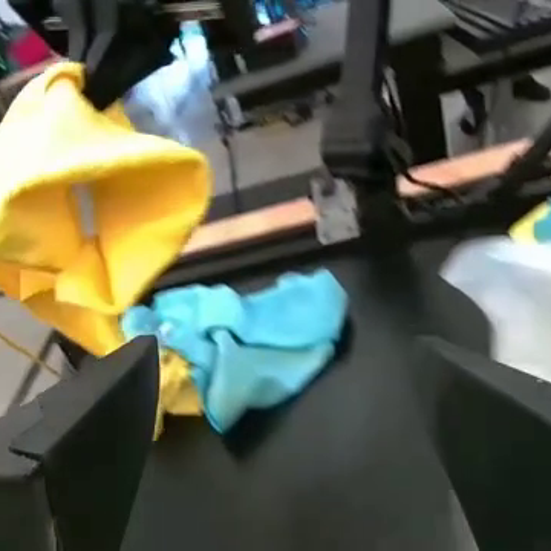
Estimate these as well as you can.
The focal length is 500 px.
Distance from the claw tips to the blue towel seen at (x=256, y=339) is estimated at thirty-eight centimetres.
